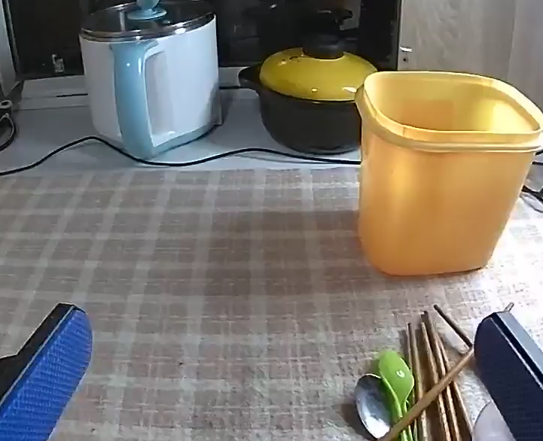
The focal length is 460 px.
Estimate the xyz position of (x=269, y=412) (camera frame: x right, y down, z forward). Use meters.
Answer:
(-0.002, 0.126, 0.286)

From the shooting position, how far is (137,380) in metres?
0.301

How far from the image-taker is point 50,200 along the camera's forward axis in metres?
0.462

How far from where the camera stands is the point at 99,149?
54.8cm

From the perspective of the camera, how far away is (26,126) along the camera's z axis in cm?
60.6

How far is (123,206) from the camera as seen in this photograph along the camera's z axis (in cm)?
45.5

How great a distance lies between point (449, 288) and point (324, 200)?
0.158 m

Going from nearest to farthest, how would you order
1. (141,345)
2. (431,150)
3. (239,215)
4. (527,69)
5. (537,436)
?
(537,436) < (431,150) < (141,345) < (239,215) < (527,69)

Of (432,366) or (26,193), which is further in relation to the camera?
(26,193)

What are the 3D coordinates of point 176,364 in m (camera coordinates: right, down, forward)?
(-0.067, 0.103, 0.314)

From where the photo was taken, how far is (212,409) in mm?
286

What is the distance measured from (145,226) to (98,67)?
196 millimetres

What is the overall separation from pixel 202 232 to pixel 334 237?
0.121 meters

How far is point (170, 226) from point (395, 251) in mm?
207

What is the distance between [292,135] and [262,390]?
0.311 metres

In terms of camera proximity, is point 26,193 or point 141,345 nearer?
point 141,345

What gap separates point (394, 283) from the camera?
376 mm

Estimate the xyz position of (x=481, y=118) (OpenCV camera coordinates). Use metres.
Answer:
(0.188, -0.089, 0.378)

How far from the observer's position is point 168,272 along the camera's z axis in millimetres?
385

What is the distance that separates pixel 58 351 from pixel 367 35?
695 mm

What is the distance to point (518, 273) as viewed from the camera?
1.237 feet

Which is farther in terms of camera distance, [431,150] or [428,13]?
[428,13]

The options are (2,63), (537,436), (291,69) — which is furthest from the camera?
(2,63)
